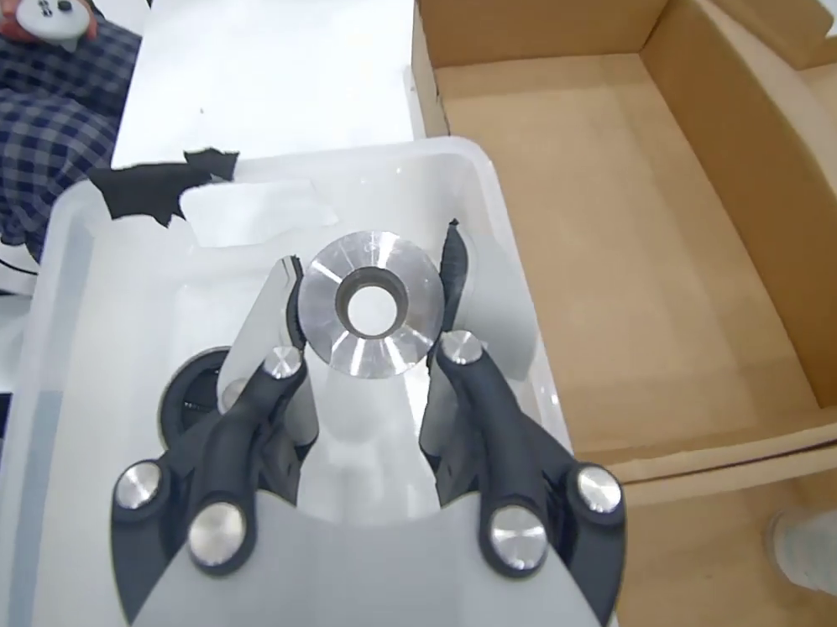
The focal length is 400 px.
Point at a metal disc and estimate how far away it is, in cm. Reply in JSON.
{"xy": [356, 261], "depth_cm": 11.6}
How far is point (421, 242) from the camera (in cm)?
25.8
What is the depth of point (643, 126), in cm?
30.7
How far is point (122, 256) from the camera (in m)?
0.216
